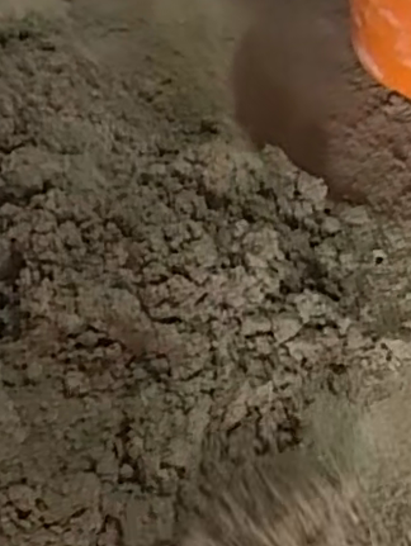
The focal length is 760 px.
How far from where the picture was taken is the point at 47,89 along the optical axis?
566mm

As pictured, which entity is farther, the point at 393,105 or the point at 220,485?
the point at 393,105

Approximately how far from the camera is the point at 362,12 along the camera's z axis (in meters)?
0.616

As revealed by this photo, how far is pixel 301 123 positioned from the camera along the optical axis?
67.8cm

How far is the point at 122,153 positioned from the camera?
56.2 cm

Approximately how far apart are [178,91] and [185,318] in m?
0.254

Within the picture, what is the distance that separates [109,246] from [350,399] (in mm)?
198

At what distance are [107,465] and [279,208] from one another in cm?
23.3

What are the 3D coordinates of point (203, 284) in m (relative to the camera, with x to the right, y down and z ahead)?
(-0.001, 0.008, 0.507)

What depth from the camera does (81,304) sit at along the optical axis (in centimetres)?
50.4

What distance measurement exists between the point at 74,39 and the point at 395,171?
0.994ft

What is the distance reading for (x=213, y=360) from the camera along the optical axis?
51.2cm

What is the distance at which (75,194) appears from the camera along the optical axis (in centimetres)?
52.0

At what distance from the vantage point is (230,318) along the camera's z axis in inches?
20.46

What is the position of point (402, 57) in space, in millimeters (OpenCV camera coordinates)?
(164, -178, 628)

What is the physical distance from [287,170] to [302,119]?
0.102m

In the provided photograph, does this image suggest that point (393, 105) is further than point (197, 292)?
Yes

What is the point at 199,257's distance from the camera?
506 millimetres

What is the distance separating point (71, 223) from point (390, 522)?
11.34 inches

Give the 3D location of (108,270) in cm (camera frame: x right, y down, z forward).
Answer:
(-6.4, -0.1, 51.4)

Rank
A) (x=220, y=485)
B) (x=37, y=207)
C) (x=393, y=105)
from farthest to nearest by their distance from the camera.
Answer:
(x=393, y=105), (x=37, y=207), (x=220, y=485)

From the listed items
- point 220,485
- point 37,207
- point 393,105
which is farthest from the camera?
point 393,105
